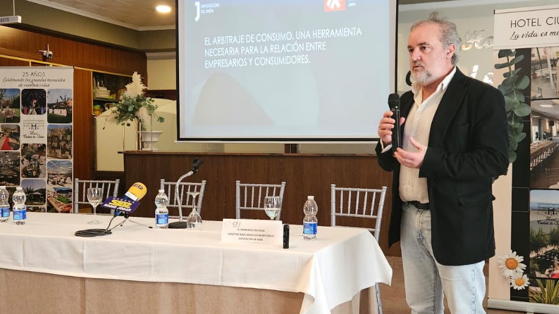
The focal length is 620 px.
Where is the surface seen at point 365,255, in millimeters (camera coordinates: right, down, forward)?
(393, 453, 2810)

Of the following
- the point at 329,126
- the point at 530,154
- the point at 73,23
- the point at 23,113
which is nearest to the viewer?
the point at 530,154

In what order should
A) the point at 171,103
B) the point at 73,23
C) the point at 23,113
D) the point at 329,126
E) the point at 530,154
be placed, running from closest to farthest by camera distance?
the point at 530,154 → the point at 329,126 → the point at 23,113 → the point at 73,23 → the point at 171,103

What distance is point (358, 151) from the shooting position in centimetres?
732

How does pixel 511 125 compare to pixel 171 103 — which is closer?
pixel 511 125

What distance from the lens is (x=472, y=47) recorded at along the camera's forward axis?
7226 millimetres

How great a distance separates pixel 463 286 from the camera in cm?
222

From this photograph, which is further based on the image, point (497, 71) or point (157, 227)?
point (497, 71)

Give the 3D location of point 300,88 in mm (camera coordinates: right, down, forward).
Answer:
(197, -636, 5815)

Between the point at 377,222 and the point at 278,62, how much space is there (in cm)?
275

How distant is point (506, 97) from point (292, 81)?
2.28m

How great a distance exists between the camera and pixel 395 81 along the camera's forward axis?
17.5 ft

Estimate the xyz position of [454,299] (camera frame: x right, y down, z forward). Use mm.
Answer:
(643, 523, 2238)

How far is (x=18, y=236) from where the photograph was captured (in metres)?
2.86

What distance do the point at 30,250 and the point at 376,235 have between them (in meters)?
1.77

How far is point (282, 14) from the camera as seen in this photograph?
5865mm

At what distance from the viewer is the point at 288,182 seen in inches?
232

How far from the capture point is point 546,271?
3.99 m

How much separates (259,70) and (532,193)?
288 centimetres

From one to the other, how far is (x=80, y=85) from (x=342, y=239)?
8.12m

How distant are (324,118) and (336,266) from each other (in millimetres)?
3368

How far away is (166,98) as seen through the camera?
1141cm

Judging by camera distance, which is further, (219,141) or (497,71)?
(219,141)
